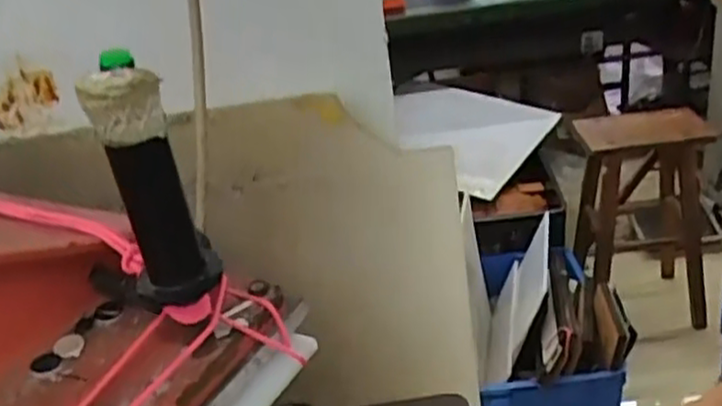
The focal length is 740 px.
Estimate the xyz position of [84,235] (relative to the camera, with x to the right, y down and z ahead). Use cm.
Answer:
(-17.0, 2.0, 45.1)

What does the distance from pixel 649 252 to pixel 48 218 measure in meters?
2.458

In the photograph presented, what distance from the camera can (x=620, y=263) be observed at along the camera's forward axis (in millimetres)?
2541

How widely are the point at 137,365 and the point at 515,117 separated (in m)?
2.342

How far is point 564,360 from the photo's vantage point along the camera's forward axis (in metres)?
1.656

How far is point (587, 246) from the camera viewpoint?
2.451m

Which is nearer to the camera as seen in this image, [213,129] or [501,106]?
[213,129]

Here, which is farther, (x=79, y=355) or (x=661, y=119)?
(x=661, y=119)

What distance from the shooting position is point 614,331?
5.706ft

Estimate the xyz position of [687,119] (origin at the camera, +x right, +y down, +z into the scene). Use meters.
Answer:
(1.092, -0.278, 2.461)

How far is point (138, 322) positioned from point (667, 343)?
1.978 meters

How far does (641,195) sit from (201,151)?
233.7 cm

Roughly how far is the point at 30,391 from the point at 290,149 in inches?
13.07

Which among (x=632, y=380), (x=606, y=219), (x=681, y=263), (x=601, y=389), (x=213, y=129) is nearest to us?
(x=213, y=129)

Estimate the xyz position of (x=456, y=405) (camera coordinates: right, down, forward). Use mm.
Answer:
(72, 152, 554)

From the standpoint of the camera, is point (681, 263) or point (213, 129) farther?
point (681, 263)

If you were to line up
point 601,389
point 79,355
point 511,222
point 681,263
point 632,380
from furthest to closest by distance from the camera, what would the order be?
point 681,263 → point 511,222 → point 632,380 → point 601,389 → point 79,355

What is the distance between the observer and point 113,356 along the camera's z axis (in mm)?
424

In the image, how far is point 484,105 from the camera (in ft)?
9.133

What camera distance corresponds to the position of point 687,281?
2.483 metres

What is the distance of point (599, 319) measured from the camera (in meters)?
1.811

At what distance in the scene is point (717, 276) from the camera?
94.95 inches

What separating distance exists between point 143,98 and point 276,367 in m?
0.202
